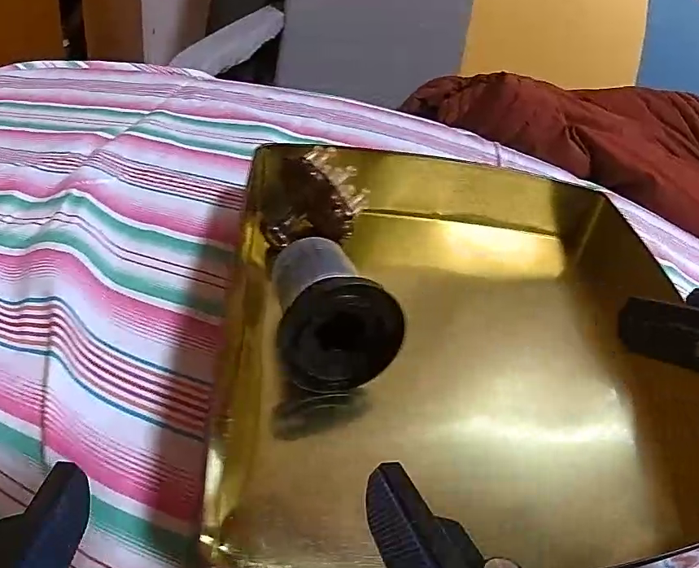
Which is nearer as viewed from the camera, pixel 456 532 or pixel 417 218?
pixel 456 532

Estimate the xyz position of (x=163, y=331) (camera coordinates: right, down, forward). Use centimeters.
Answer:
(-9.8, 2.5, 25.2)

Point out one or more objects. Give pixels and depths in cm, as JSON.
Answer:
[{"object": "striped bedspread", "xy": [76, 271], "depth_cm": 25.3}]

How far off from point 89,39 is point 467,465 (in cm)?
121.6

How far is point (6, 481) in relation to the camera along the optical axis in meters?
0.163

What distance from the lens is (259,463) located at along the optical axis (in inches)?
7.96

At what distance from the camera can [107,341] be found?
0.236 m

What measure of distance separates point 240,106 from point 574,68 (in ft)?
2.501

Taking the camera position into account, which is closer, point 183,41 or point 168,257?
point 168,257

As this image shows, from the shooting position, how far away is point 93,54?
1018 millimetres

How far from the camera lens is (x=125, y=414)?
0.681 ft

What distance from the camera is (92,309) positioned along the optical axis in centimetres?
24.4

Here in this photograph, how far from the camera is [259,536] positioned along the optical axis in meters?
0.177

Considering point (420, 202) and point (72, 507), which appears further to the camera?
point (420, 202)

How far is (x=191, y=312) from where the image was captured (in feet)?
0.870

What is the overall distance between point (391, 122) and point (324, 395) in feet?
1.147

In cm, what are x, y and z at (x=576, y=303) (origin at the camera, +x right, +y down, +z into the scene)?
(16.4, 1.0, 33.3)

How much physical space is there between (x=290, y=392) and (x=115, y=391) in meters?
0.085
